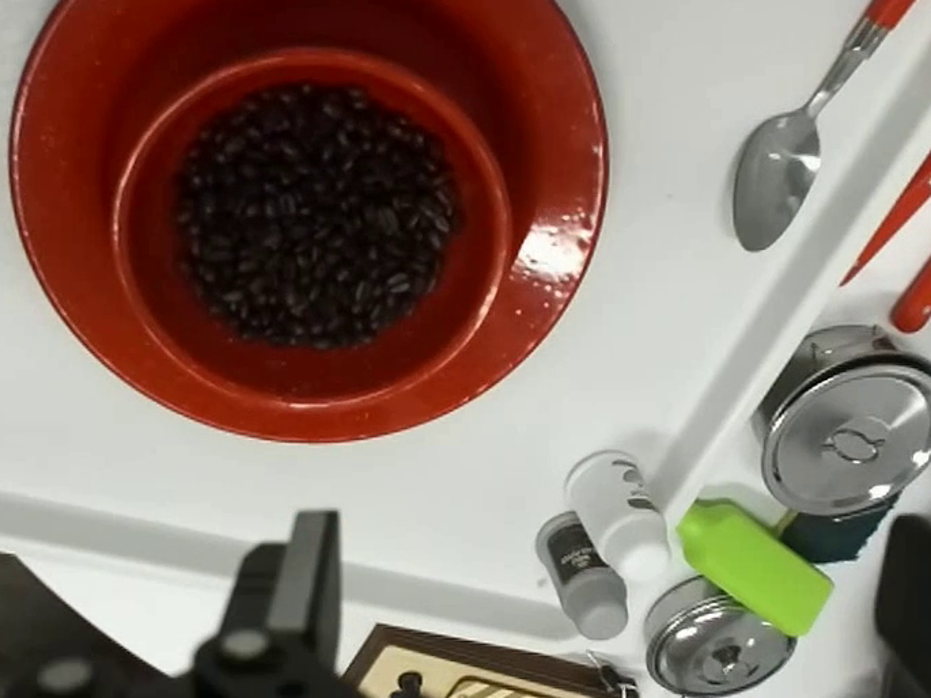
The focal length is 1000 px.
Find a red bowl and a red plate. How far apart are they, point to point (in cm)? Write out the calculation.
Red bowl: pixel (269, 375), depth ≈ 47.5 cm
Red plate: pixel (173, 11), depth ≈ 39.0 cm
Offset across the image ≈ 14.0 cm
Depth offset = 47.5 - 39.0 = 8.5 cm
Distance = sqrt(offset across the image^2 + depth offset^2) = sqrt(14.0^2 + 8.5^2) = 16.4 cm
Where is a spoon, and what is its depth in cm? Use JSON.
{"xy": [782, 147], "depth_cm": 47.4}
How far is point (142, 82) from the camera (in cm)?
40.4
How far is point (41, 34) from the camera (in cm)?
39.0
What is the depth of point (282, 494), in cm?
57.7
